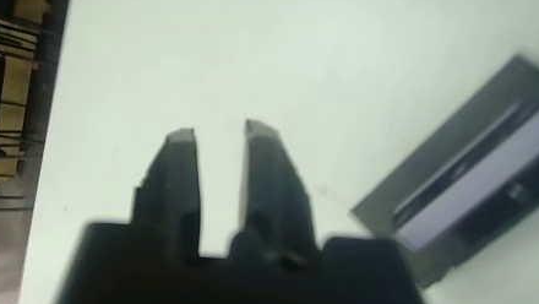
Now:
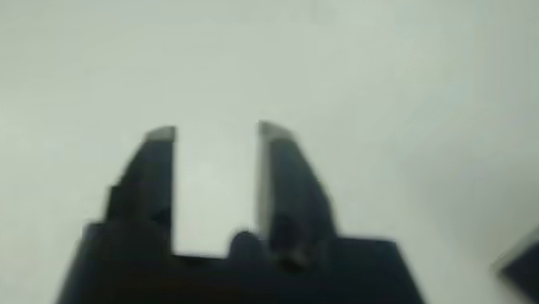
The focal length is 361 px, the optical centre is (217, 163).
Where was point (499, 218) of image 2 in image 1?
out of view
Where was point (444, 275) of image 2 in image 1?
out of view
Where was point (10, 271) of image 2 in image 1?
out of view
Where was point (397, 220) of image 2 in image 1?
out of view
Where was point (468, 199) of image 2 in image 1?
out of view
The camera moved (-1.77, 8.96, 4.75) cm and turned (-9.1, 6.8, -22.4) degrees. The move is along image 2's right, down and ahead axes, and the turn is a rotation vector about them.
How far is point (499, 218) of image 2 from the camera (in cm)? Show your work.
In image 1: out of view, so can't triangulate
Depth by eye: about 14.5 cm
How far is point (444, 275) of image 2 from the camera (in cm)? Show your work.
In image 1: out of view, so can't triangulate
Depth by eye: about 15.3 cm
